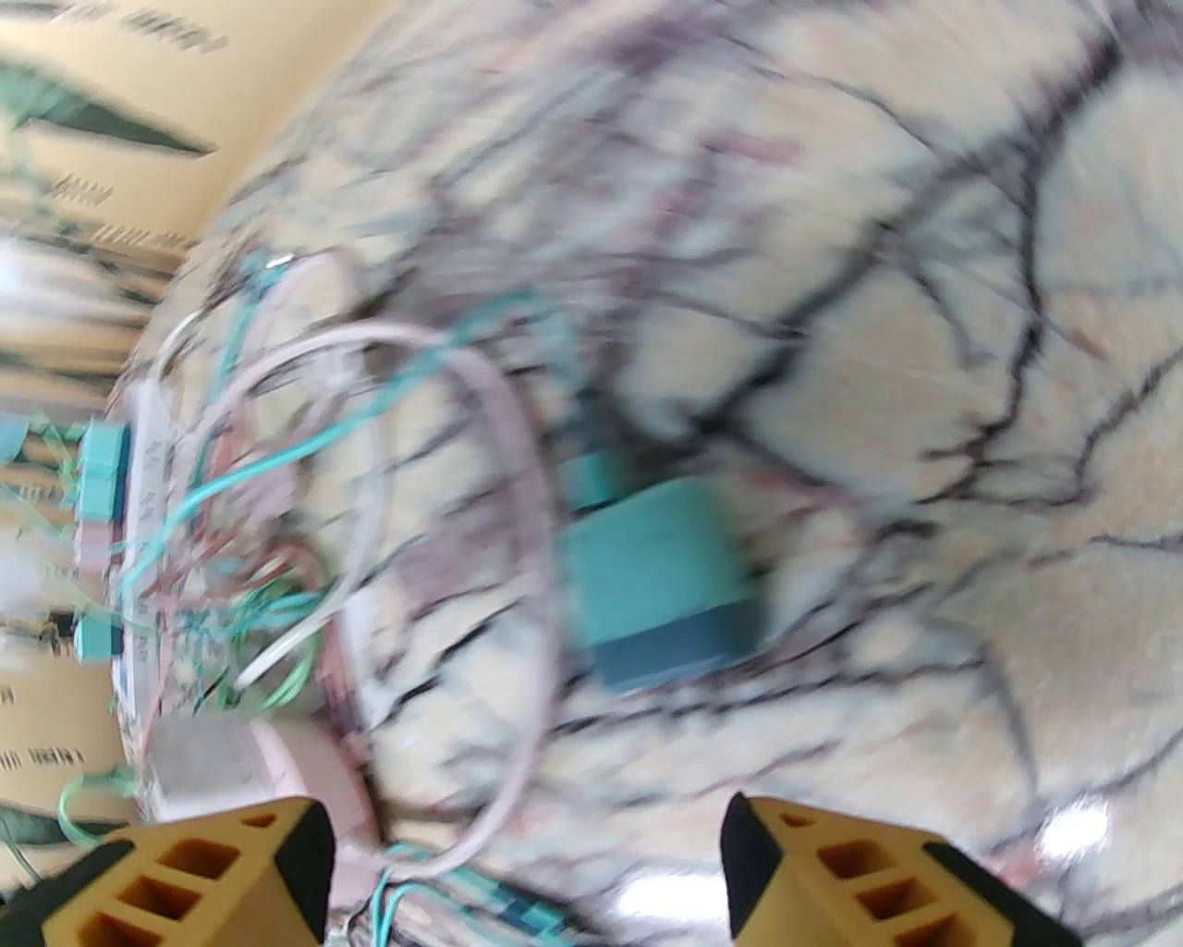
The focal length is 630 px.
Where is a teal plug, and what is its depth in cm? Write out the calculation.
Pixel: (663, 590)
Endpoints: (621, 501), (693, 677)
Size in pixels = sqrt((693 - 621)**2 + (677 - 501)**2) = 190 px
Real size ~ 4.6 cm
Distance = focal length * real size / size in pixels = 630 * 4.6 / 190 = 15.3 cm
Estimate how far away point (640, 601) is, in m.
0.14
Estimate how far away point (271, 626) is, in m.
0.30
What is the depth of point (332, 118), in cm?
33.4
